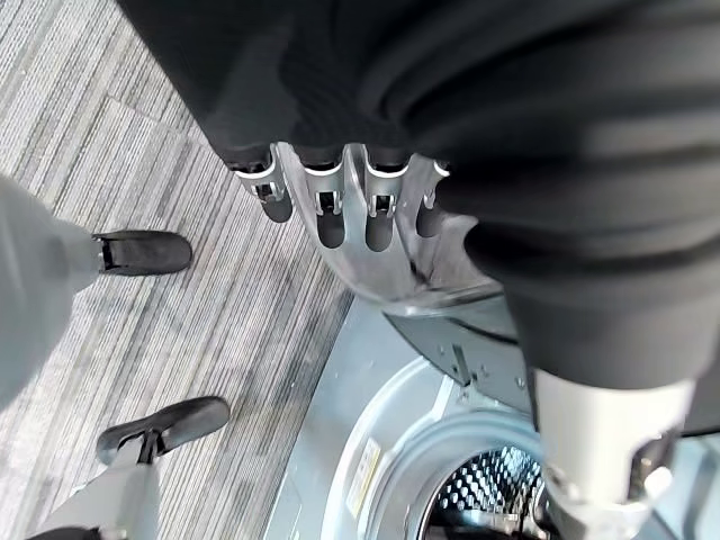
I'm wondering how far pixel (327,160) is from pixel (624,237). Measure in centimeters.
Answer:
10.0
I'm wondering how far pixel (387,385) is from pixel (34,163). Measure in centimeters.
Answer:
56.6
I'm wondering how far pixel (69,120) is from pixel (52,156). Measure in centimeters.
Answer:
5.5
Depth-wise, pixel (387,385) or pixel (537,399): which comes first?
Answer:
pixel (537,399)
